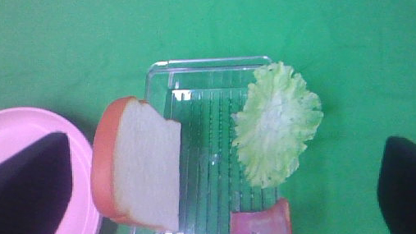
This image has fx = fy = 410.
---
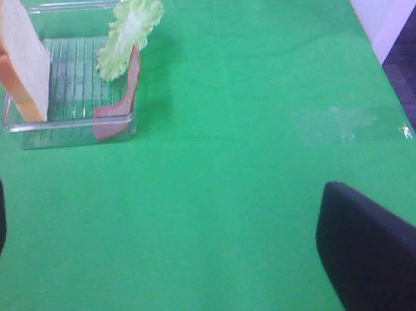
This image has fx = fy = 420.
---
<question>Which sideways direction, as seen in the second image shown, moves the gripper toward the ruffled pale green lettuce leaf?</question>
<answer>left</answer>
